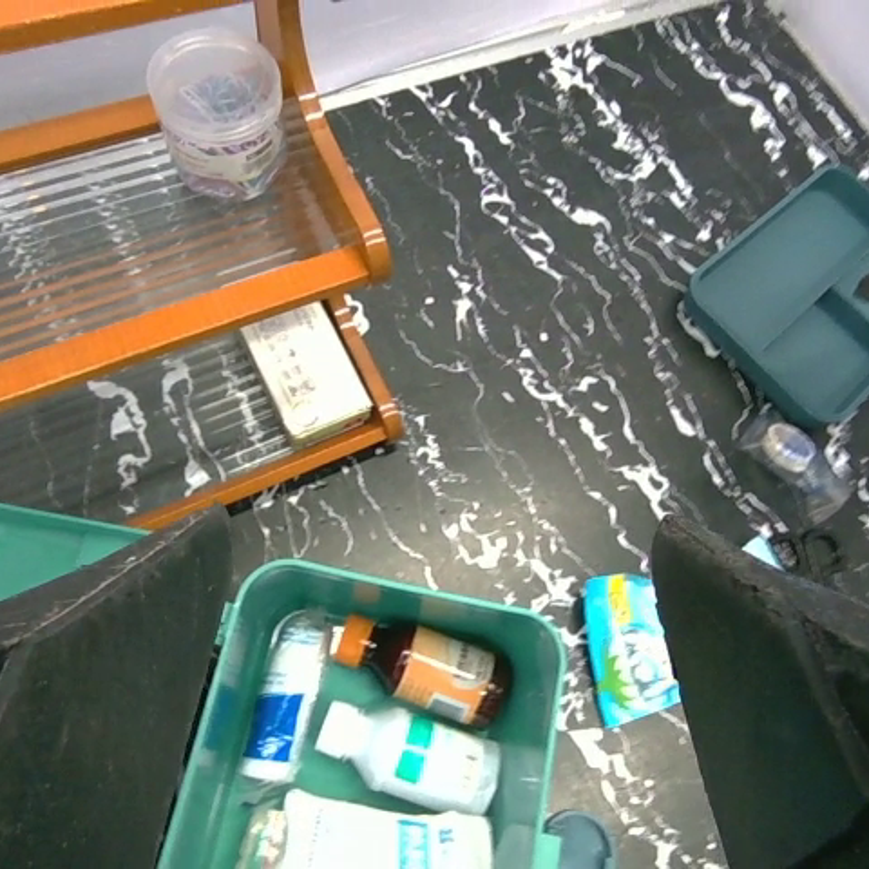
If you stuck a marker halfway between the lid at pixel 344,728 and the plastic cup at pixel 212,80, which side of the marker would the lid at pixel 344,728 be on, left or right?
right
To line the plastic cup at pixel 212,80 up horizontally with the lid at pixel 344,728 in the image, which way should it not slide, right or left?
left
